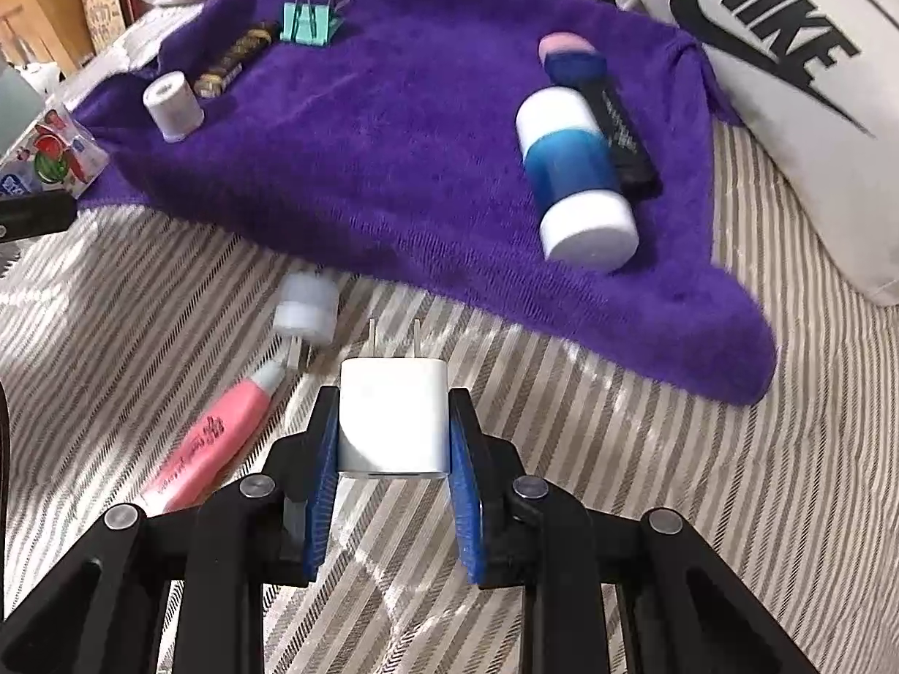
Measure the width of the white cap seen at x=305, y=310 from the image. ~2 cm
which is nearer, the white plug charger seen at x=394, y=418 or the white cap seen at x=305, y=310 the white plug charger
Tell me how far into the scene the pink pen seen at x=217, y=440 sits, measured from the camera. ~15 cm
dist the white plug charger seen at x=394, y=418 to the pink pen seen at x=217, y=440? ~8 cm
